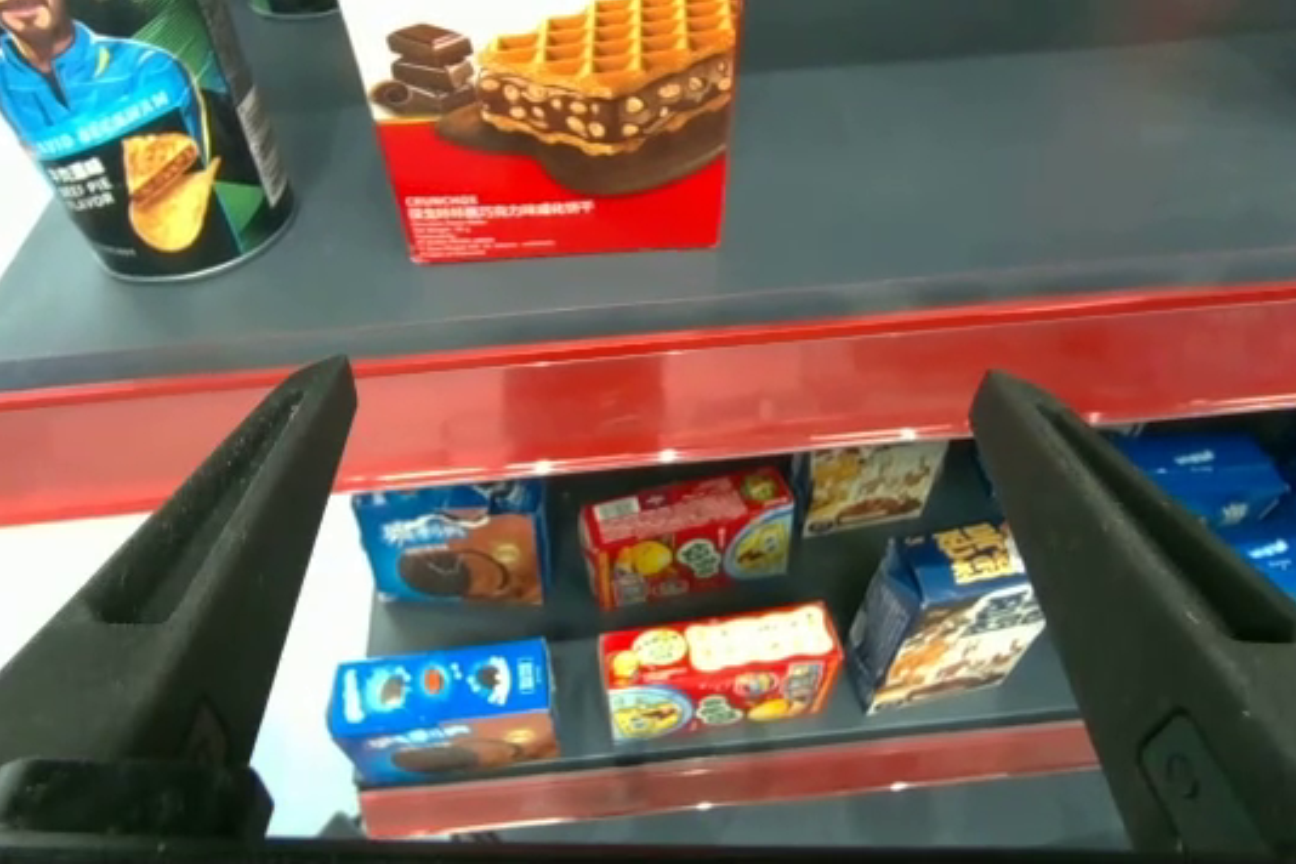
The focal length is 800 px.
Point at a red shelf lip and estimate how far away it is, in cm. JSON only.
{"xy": [1032, 751], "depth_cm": 54.8}
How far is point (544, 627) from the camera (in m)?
0.59
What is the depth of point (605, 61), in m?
0.20
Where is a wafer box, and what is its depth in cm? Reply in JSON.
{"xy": [547, 91], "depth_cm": 20.1}
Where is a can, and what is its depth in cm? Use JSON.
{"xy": [105, 66], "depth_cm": 19.4}
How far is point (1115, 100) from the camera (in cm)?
29.3
